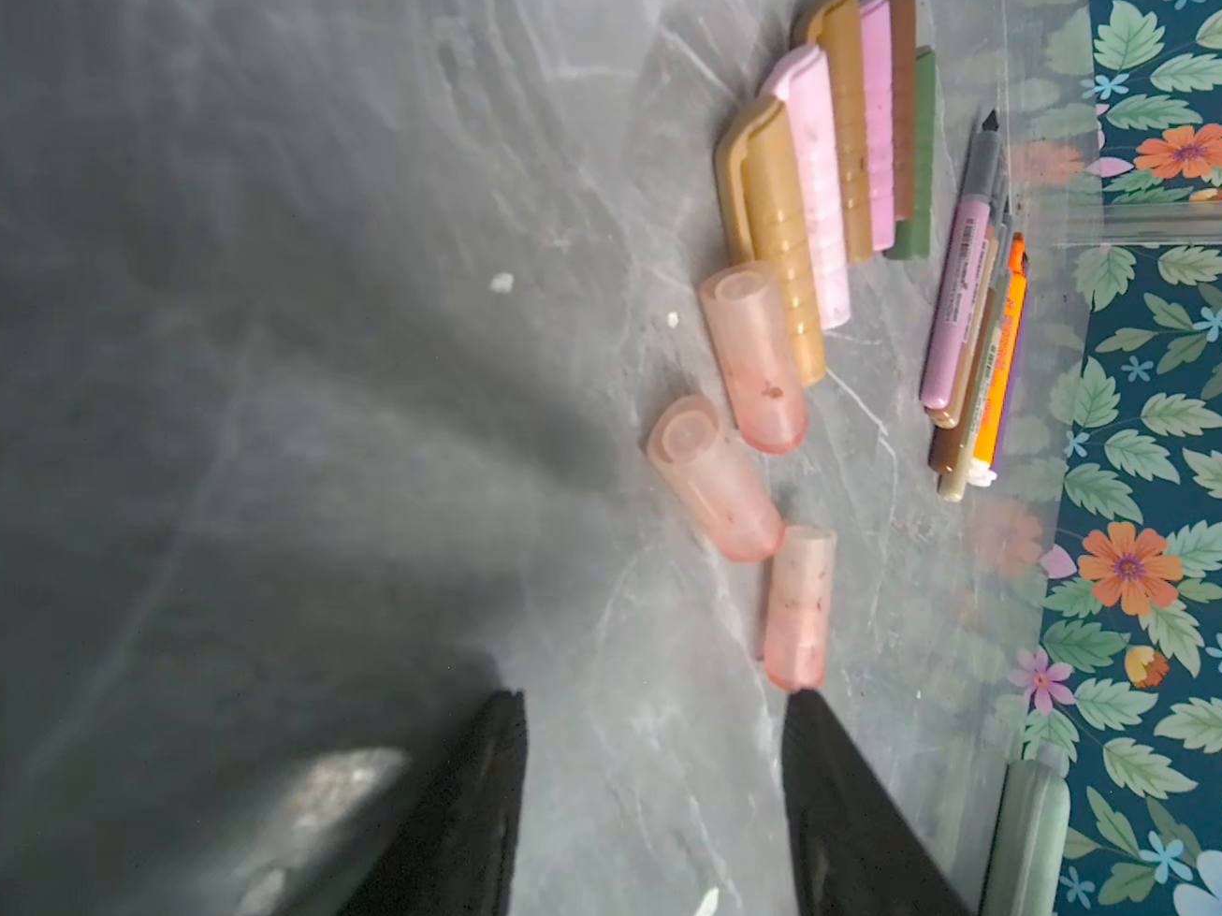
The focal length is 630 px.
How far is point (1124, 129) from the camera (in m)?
0.633
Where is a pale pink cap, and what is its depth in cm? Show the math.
Location: (705, 463)
Edges: (685, 506), (751, 457)
Span in pixels = √((751 − 685)² + (506 − 457)²) = 82 px
Actual span ≈ 1.6 cm
Distance = focal length × actual span / span in pixels = 630 × 1.6 / 82 = 12.3 cm
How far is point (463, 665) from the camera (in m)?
0.092
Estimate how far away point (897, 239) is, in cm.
19.4
